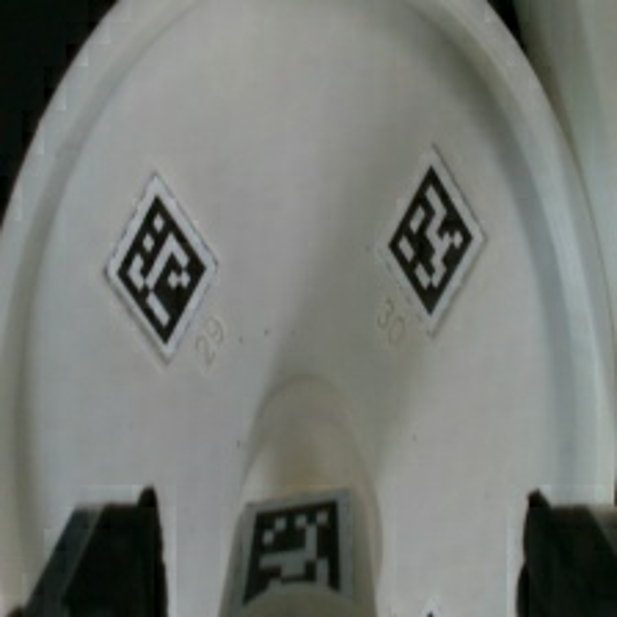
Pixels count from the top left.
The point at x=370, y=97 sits 14 centimeters from the camera.
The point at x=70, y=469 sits 14 centimeters from the camera.
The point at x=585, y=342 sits 14 centimeters from the camera.
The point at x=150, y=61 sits 13 centimeters from the camera.
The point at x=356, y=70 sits 14 centimeters from the camera.
